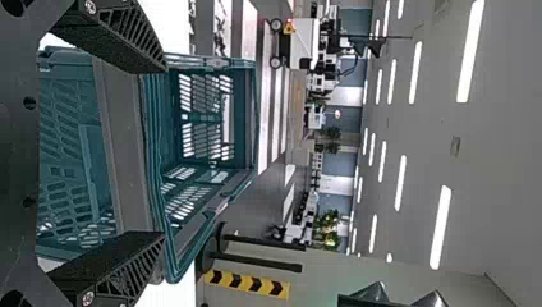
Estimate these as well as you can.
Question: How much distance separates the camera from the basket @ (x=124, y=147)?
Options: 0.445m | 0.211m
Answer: 0.211m

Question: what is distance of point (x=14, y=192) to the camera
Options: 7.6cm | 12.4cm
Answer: 12.4cm

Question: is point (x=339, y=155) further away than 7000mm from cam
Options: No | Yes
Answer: Yes

